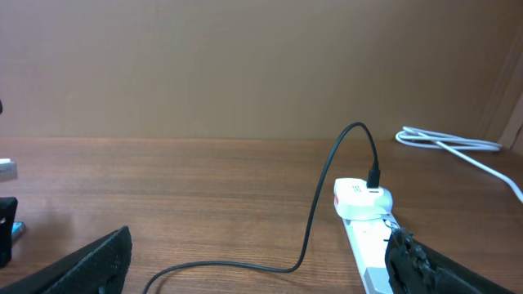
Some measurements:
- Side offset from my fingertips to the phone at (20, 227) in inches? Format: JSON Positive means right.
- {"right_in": -12.9}
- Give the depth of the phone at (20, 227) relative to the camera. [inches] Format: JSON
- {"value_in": 14.1}
